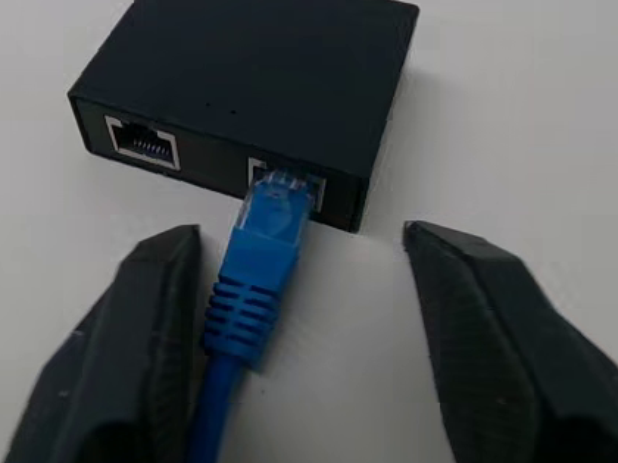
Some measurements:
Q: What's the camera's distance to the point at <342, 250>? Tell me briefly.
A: Depth: 10.7 centimeters.
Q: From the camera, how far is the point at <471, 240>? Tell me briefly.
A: Approximately 9.5 centimeters.
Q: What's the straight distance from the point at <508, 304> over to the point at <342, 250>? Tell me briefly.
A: About 4.0 centimeters.
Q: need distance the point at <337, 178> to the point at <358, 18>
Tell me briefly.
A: About 3.8 centimeters, straight-line.
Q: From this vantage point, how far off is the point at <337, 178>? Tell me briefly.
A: The point at <337, 178> sits about 9.6 centimeters away.
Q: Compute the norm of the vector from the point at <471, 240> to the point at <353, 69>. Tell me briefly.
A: That's roughly 3.7 centimeters.
